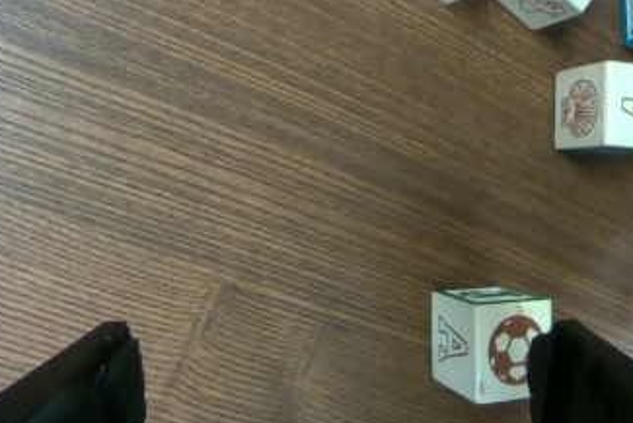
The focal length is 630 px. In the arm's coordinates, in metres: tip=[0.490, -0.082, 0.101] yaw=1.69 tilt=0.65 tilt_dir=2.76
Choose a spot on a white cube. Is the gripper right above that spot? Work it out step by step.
White cube: pixel (614, 94)
Where the gripper would land: (220, 273)
Offset right in the image ≈ 0.129 m
Offset up in the image ≈ 0.060 m
Image right, in the arm's axes = (cos(yaw), sin(yaw)) = (cos(1.69), sin(1.69)) = (-0.119, 0.993)
Image up, in the arm's axes = (-sin(yaw), cos(yaw)) = (-0.993, -0.119)
Move = offset right * image right + offset up * image up = 0.129 * (-0.119, 0.993) + 0.060 * (-0.993, -0.119) = (-0.075, 0.121) m
Target = tip + move = (0.490, -0.082) + (-0.075, 0.121) = (0.415, 0.039) m
Distance to move = sqrt((-0.075)^2 + 0.121^2) = 0.142 m
Lined up (within 0.02 m)? 0.142 >= 0.02, so no
